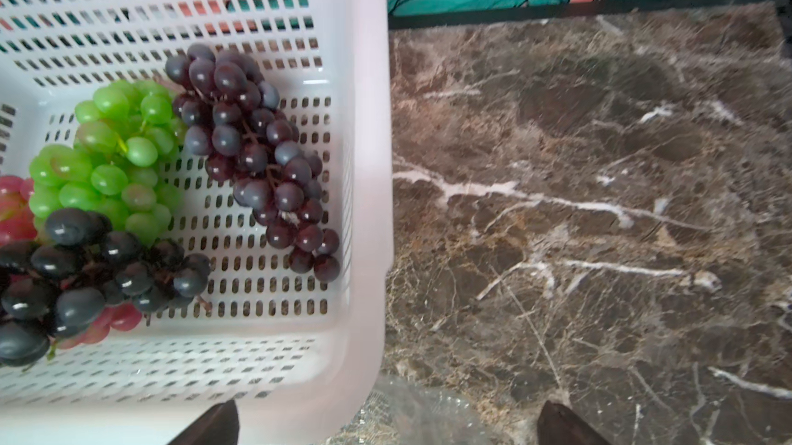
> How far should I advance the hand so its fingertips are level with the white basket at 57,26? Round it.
8 in
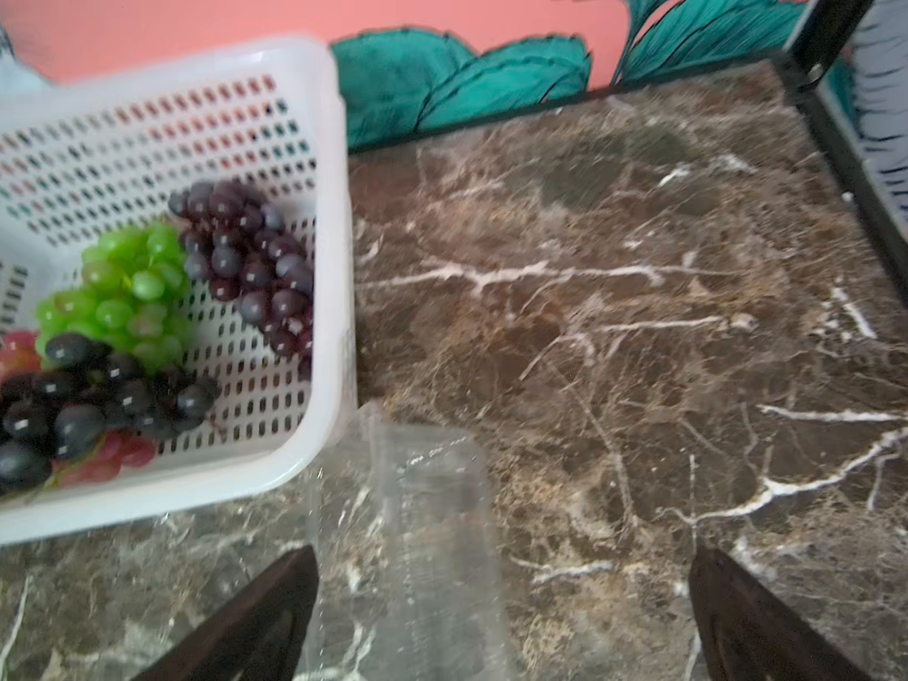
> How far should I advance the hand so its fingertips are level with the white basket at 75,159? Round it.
9 in
